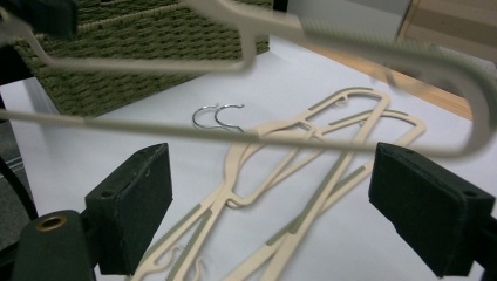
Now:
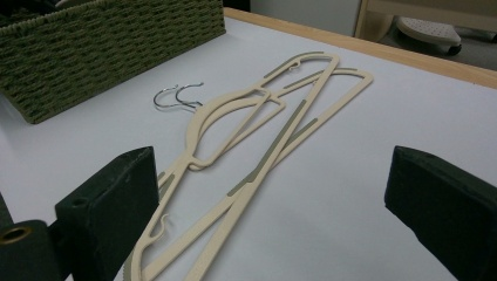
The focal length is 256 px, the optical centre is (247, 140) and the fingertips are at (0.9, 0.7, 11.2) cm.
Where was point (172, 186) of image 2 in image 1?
[208, 224]
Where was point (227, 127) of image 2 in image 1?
[269, 161]
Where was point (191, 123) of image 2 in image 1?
[231, 151]
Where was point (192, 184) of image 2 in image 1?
[230, 223]
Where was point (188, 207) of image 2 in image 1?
[224, 251]
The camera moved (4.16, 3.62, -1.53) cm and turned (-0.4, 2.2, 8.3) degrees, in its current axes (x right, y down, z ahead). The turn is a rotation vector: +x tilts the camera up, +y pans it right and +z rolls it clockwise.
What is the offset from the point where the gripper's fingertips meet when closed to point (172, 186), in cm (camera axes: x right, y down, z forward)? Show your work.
Same point in image 1: (208, 224)
Lens distortion: small
Without the rotation = (208, 224) rotated by (0.4, -2.2, -8.3) degrees = (211, 228)
Disparity in y = 228 − 186 = 42 px
Pixels from centre = 228 − 140 = 88 px
Depth = (focal length × move down − pixels from centre × move ahead) ÷ disparity = (256 × 3.62 − 88 × (-1.53)) ÷ 42 = (926.72 − (-134.64)) ÷ 42 = 1061.36 ÷ 42 = 25.3 cm
Right of the camera = (x − centre x) × depth ÷ focal length = (172 − 247) × 25.3 ÷ 256 = -7.4 cm
Down from the camera = (y − centre y) × depth ÷ focal length = (186 − 140) × 25.3 ÷ 256 = 4.5 cm
Offset = (right, down, depth) − fingertips = (-7.4, 4.5, 25.3) − (0.9, 0.7, 11.2) = (-8.3, 3.8, 14.1) cm
Between the fingers? no
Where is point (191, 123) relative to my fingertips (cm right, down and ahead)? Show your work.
Same point in image 1: (231, 151)
Lens distortion: small
Without the rotation = (231, 151) rotated by (0.4, -2.2, -8.3) degrees = (223, 152)
Disparity in x = 223 − 191 = 32 px
Pixels from centre = 223 − 247 = -24 px
Depth = (focal length × move right − pixels from centre × move ahead) ÷ disparity = (256 × 4.16 − (-24) × (-1.53)) ÷ 32 = (1064.96 − 36.72) ÷ 32 = 1028.24 ÷ 32 = 32.1 cm
Right of the camera = (x − centre x) × depth ÷ focal length = (191 − 247) × 32.1 ÷ 256 = -7.0 cm
Down from the camera = (y − centre y) × depth ÷ focal length = (123 − 140) × 32.1 ÷ 256 = -2.1 cm
Offset = (right, down, depth) − fingertips = (-7.0, -2.1, 32.1) − (0.9, 0.7, 11.2) = (-7.9, -2.8, 20.9) cm
Between the fingers? no
